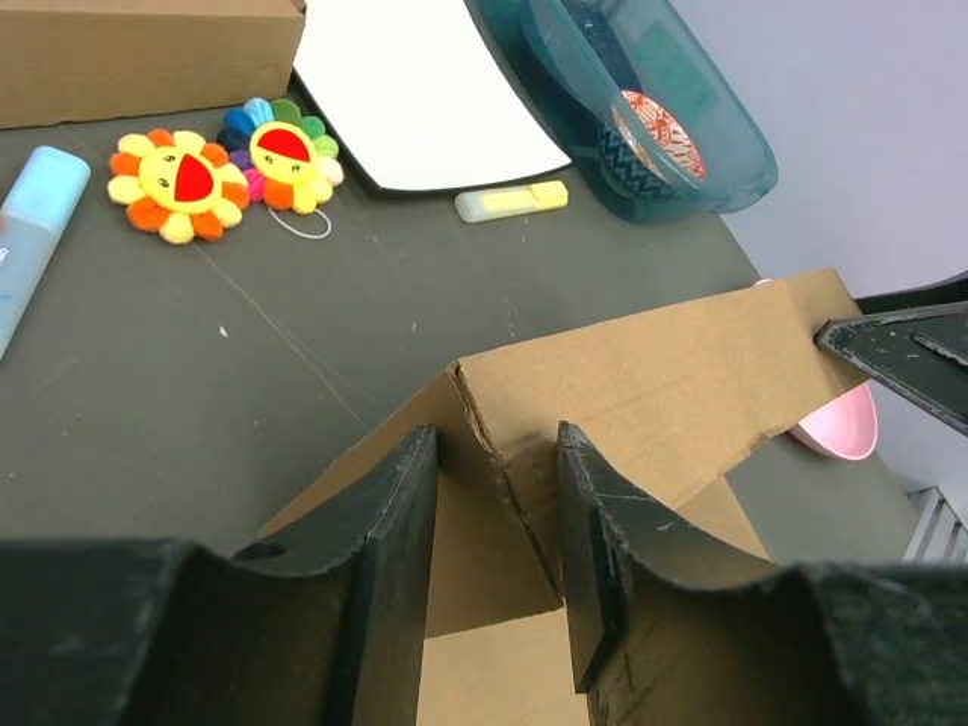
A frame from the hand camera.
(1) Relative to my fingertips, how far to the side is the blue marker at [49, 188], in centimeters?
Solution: left 20.6 centimeters
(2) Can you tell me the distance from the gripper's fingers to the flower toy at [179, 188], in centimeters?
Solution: 24.8 centimeters
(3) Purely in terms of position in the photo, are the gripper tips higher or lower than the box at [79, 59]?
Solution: lower
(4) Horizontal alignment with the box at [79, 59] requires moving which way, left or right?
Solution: left
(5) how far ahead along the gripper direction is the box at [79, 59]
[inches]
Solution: 8.3 inches
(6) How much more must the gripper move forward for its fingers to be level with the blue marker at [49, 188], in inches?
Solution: 6.0 inches
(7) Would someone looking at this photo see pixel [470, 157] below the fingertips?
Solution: no
